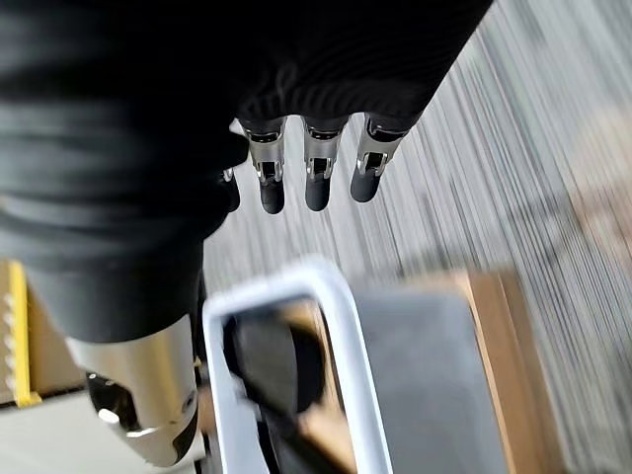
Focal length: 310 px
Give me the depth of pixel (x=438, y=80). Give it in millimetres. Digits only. 75
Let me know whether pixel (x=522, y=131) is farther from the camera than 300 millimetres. yes
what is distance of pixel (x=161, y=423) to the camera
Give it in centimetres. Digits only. 8.4
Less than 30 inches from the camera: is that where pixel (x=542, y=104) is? yes
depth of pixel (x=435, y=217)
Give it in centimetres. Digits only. 57.3
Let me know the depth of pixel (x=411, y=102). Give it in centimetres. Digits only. 8.1
